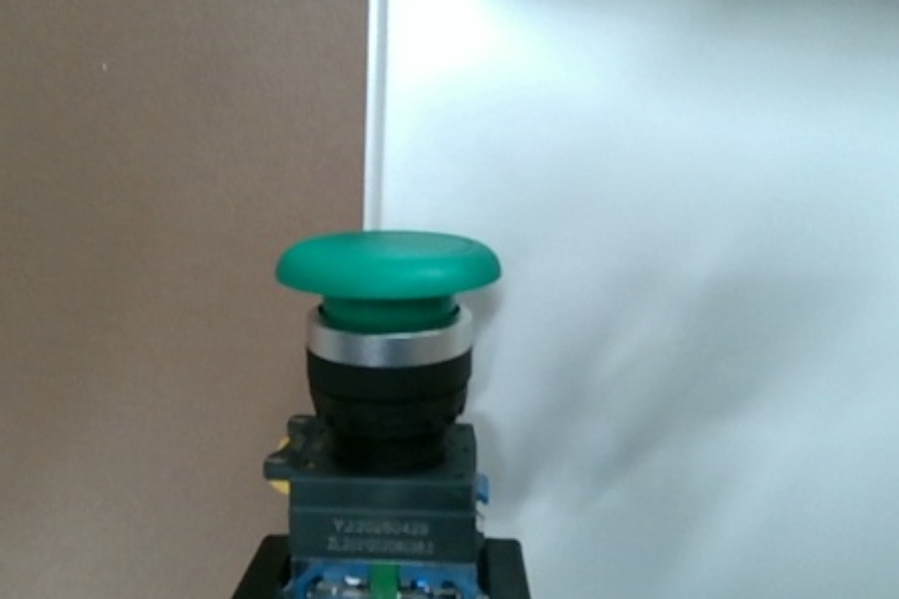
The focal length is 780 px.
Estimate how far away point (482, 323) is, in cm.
19.2
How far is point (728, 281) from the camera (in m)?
0.186
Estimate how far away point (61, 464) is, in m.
0.276
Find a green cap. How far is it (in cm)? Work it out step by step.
Position in the image: (375, 279)
Endpoints: (281, 281), (492, 281)
Apparent size = 492 − 281 = 211 px
True size ≈ 3.7 cm
Distance from the camera = focal length × true size ÷ apparent size = 780 × 3.7 ÷ 211 = 13.7 cm
